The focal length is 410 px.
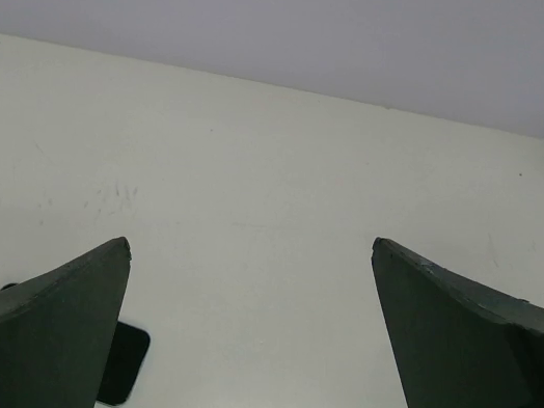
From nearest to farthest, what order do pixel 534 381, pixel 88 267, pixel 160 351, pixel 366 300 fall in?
pixel 534 381 < pixel 88 267 < pixel 160 351 < pixel 366 300

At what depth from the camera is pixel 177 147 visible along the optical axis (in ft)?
1.70

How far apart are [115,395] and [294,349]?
18.4cm

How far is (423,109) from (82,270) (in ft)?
2.40

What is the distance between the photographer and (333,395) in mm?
430

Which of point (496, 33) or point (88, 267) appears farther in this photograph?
point (496, 33)

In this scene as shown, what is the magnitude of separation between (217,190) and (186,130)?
9.9 cm

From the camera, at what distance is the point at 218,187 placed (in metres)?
0.51

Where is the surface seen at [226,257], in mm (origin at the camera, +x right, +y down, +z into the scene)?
(-52, 62, 466)

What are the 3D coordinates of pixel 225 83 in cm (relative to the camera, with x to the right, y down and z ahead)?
(-7.0, -18.1, 61.0)

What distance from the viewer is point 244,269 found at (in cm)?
46.7

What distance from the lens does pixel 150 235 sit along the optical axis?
1.466ft

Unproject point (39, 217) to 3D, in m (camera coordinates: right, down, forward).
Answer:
(-0.243, 0.014, 0.413)

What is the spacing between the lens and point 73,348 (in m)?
0.10

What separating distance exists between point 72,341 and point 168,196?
0.39m

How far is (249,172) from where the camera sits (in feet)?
1.77

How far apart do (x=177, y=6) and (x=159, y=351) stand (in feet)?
1.37

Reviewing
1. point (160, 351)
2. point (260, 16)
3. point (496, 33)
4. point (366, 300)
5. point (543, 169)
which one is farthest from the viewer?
point (543, 169)

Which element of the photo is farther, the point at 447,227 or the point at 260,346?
the point at 447,227

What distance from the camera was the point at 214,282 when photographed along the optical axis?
0.45 metres

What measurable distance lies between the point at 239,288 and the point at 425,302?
0.36m

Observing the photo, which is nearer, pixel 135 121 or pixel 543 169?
pixel 135 121

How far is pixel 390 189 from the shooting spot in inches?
24.30
